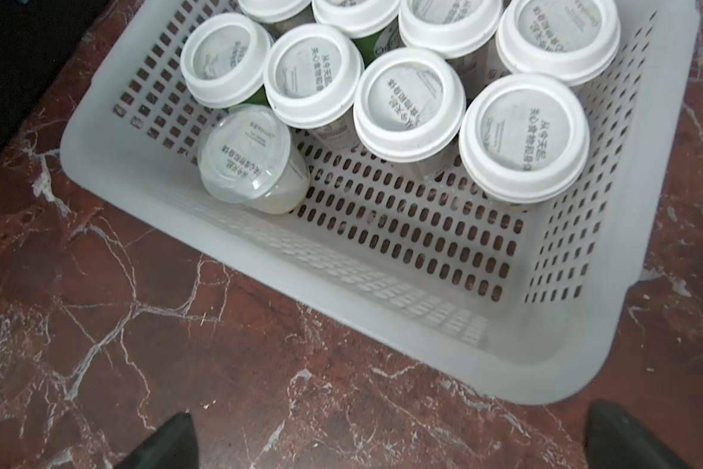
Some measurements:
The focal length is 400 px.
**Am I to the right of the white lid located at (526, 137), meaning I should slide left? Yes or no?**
no

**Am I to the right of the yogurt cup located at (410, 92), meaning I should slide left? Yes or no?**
no

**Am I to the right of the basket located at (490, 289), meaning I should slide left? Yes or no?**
no

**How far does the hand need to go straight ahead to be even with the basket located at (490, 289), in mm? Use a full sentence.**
The gripper's remaining advance to be level with the basket located at (490, 289) is 159 mm.

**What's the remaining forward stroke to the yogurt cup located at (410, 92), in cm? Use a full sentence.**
Only counting the approach direction, the yogurt cup located at (410, 92) is forward of the fingertip plane by 19.9 cm.

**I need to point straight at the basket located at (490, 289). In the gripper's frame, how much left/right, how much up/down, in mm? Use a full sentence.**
In the gripper's frame, pointing the fingers straight at the basket located at (490, 289) calls for a shift of 67 mm right and 92 mm down.

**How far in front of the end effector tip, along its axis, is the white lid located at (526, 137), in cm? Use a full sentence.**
The along-axis distance from the fingertips to the white lid located at (526, 137) works out to 16.3 cm.

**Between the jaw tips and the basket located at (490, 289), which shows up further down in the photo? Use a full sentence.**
In the photo, the jaw tips appear further down.

